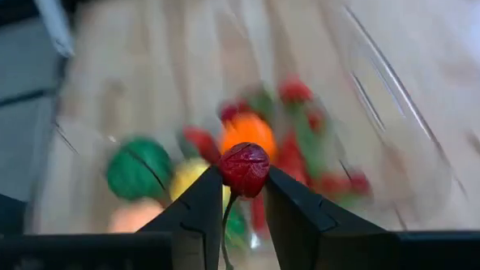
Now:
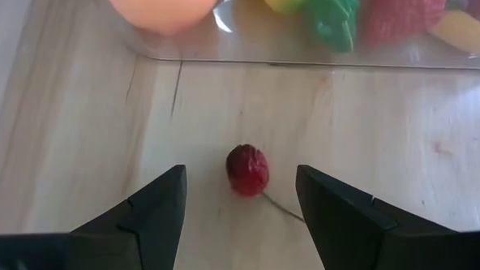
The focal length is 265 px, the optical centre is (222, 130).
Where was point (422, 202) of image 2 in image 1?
out of view
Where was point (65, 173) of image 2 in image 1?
out of view
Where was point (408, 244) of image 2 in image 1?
on the gripper
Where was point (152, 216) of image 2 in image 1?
on the gripper
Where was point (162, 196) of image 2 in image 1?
on the gripper
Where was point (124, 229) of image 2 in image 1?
on the gripper
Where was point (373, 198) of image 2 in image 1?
on the gripper
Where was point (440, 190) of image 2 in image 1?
out of view
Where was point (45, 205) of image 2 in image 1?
out of view
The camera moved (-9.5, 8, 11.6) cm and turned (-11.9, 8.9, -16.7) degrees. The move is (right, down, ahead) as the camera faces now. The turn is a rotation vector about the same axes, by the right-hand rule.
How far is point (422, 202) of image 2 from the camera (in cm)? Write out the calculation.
Same point in image 1: out of view, so can't triangulate
Depth ~ 12.0 cm
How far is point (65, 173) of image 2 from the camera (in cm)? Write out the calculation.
Same point in image 1: out of view, so can't triangulate
Depth ~ 11.9 cm
